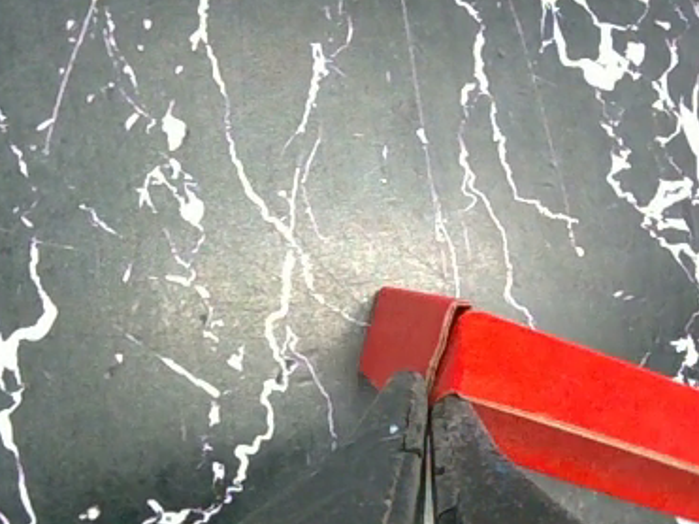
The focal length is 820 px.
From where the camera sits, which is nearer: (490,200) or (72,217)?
(72,217)

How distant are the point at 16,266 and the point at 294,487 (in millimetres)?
144

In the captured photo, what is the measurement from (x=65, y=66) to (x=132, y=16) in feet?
0.07

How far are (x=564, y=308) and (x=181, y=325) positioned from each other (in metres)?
0.11

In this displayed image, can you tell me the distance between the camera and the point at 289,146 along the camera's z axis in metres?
0.23

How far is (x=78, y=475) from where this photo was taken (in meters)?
0.21

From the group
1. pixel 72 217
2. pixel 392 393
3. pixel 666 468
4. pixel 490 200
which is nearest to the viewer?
pixel 392 393

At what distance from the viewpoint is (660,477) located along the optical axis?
176 mm

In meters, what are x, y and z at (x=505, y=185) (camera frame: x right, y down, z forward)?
(0.047, -0.023, 0.242)

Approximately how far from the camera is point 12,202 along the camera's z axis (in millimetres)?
218

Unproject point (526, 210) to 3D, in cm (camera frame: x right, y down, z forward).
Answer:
(5.4, -1.5, 24.2)

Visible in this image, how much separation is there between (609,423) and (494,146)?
10.1 centimetres

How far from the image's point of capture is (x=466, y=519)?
3.27 inches

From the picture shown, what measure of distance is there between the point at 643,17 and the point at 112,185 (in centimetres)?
17.2

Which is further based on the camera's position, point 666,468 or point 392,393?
point 666,468

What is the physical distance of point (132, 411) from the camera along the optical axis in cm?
21.4

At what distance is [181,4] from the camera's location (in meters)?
0.23

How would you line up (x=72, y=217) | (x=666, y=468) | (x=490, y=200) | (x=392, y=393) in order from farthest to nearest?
(x=490, y=200) → (x=72, y=217) → (x=666, y=468) → (x=392, y=393)

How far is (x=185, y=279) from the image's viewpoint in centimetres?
22.2

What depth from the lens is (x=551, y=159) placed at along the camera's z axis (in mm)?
246

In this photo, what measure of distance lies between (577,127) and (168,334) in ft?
0.45

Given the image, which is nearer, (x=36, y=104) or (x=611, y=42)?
(x=36, y=104)

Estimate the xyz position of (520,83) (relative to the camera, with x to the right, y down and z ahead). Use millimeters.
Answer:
(53, -54, 248)
